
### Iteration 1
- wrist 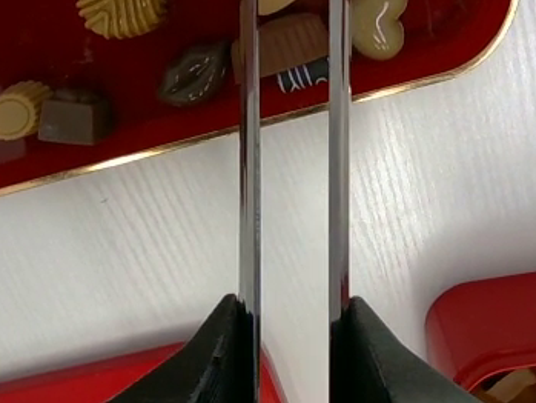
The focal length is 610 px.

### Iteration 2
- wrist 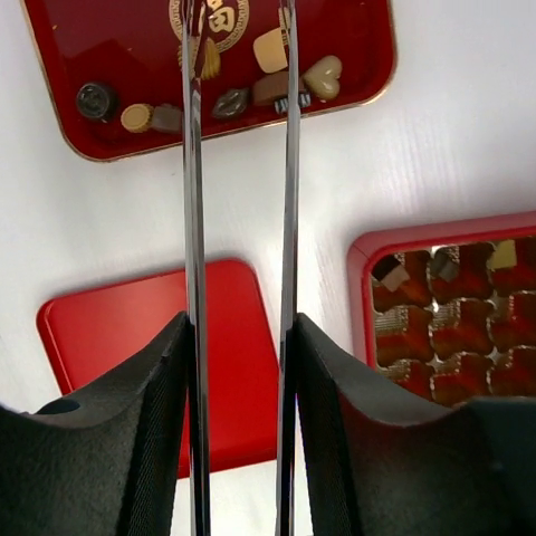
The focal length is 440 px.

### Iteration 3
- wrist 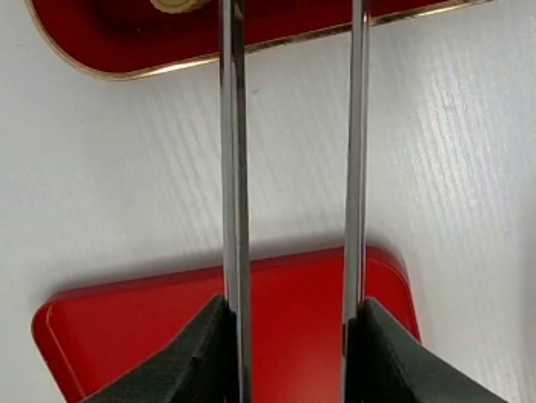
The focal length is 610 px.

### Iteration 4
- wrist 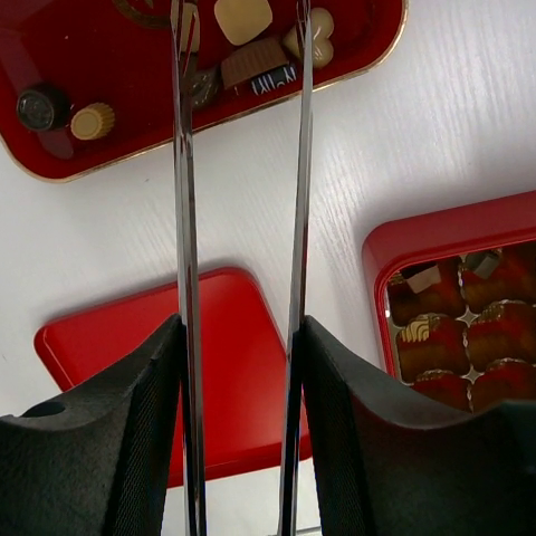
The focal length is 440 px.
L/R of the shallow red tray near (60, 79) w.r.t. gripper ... left
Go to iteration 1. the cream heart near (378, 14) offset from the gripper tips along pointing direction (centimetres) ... 11.0
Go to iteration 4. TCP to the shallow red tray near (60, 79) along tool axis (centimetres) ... 17.4
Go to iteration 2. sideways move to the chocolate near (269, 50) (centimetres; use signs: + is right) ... 1.8
